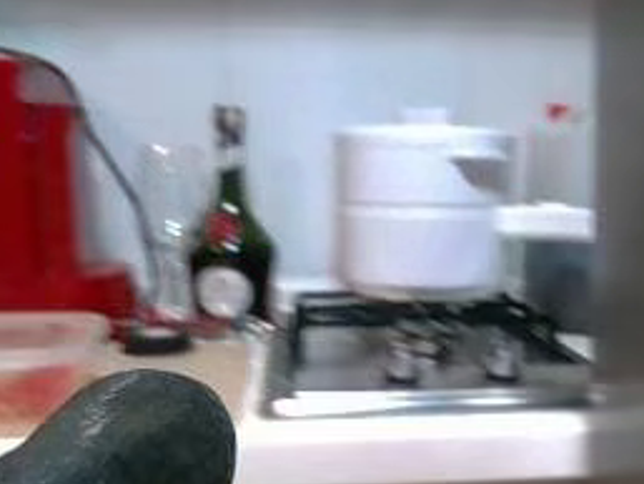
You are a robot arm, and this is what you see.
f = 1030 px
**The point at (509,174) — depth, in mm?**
999 millimetres.

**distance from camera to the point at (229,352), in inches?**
38.1 inches.

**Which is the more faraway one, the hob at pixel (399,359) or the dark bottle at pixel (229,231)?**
The dark bottle.

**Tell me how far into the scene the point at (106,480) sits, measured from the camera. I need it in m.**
0.076 metres.

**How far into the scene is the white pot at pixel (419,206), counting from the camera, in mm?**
990 millimetres.

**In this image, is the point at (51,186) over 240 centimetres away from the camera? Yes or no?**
No.

